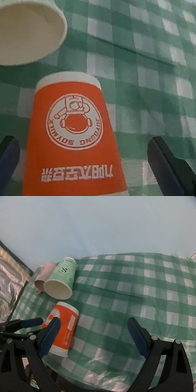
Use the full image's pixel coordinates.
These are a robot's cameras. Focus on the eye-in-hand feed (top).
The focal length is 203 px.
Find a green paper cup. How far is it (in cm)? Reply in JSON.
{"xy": [15, 20], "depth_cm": 18.4}
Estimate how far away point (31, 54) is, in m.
0.203
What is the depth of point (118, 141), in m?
0.212
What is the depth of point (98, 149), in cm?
12.0
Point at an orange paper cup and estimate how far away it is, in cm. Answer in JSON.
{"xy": [74, 152], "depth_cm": 11.5}
